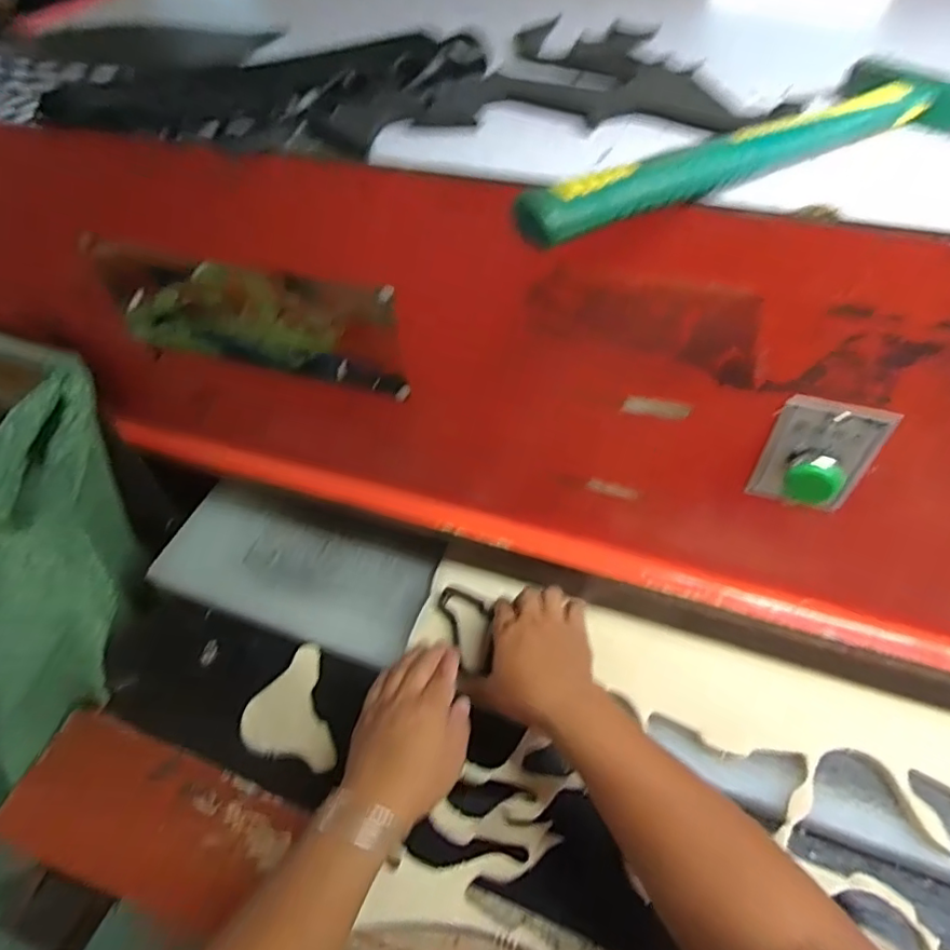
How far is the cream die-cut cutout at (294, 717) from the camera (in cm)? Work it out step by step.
Edges: (312, 645), (312, 772)
Real size ≈ 12.2 cm
Apparent size = 772 - 645 = 127 px
Focal length ≈ 610 px
Distance from the camera = focal length × real size / apparent size = 610 × 12.2 / 127 = 58.6 cm
